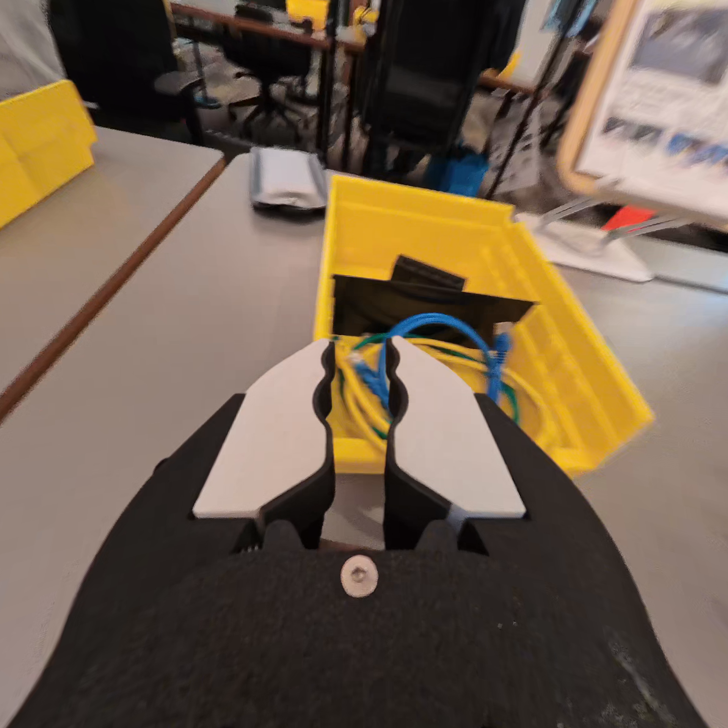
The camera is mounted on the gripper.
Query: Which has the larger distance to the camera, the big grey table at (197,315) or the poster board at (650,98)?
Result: The poster board
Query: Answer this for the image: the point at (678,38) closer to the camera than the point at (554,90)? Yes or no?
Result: Yes
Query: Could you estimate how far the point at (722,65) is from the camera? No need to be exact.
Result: 367 millimeters
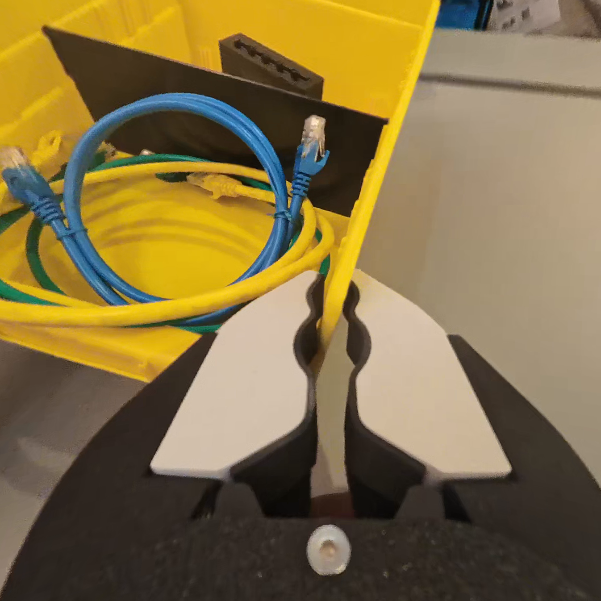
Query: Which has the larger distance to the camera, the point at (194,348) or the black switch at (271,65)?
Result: The black switch at (271,65)
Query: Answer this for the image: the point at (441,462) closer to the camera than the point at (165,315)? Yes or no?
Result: Yes
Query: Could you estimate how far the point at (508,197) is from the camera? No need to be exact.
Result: 292 millimeters
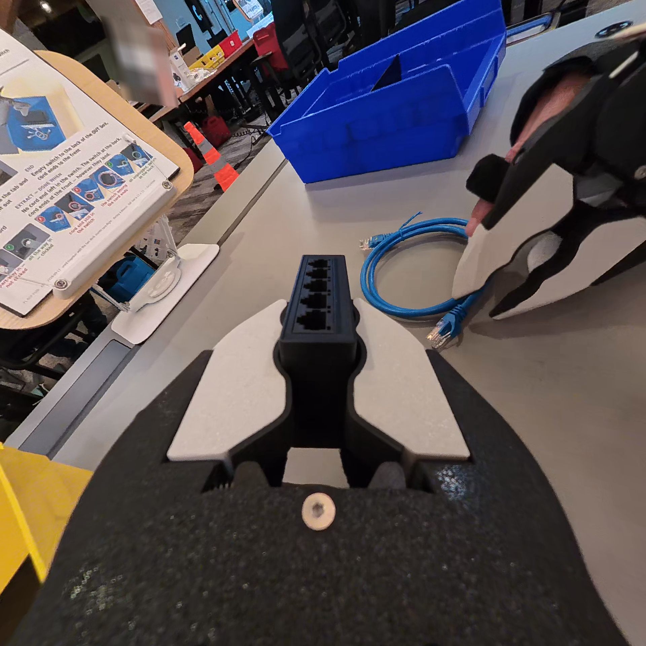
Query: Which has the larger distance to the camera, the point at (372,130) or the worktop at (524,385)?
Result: The point at (372,130)
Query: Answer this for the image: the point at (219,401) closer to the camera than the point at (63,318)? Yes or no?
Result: Yes
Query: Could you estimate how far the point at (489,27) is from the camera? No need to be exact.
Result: 371 millimeters
